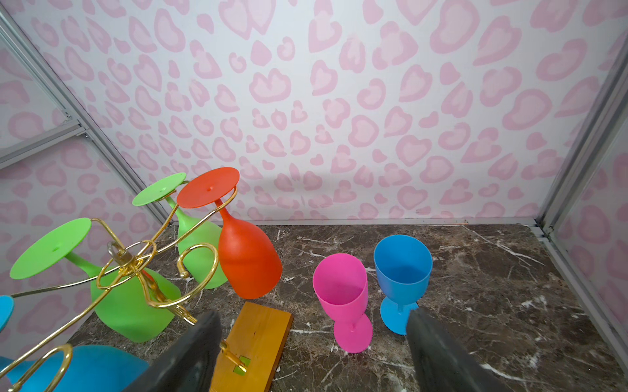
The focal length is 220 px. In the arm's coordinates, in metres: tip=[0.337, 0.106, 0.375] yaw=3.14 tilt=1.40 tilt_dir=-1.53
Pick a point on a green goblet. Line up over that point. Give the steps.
Green goblet: pixel (199, 260)
Where the gripper would land: below the picture
Offset right in the picture: about -0.209 m
Offset up in the picture: about 0.172 m
Picture right, in the arm's axes = (cos(yaw), sin(yaw)) = (cos(3.14), sin(3.14)) = (-1.000, 0.002)
Picture up, in the arm's axes = (-sin(yaw), cos(yaw)) = (-0.002, -1.000)
Move = offset right * picture right + offset up * picture up = -0.209 * (-1.000, 0.002) + 0.172 * (-0.002, -1.000) = (0.209, -0.172) m
New position = tip + move = (0.337, 0.106) + (0.209, -0.172) = (0.546, -0.066) m
Distance to move = sqrt(0.209^2 + (-0.172)^2) = 0.271 m
Lined up before the move (within 0.02 m)? 0.271 >= 0.02, so no
